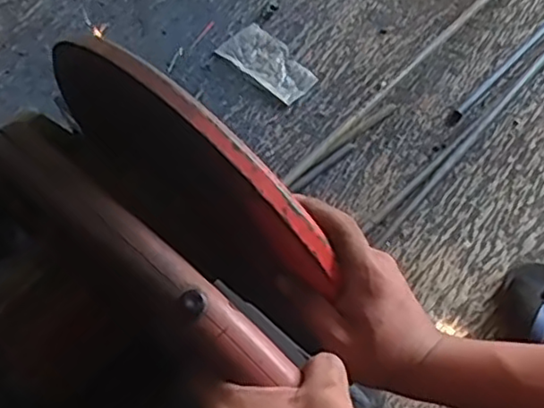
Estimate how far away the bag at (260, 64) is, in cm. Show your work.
Opposite edges: (232, 35), (308, 91)
Actual size ≈ 13.6 cm
Apparent size = √((308 - 232)² + (91 - 35)²) = 94 px
Focal length ≈ 640 px
Depth = focal length · actual size / apparent size = 640 · 13.6 / 94 = 92.6 cm
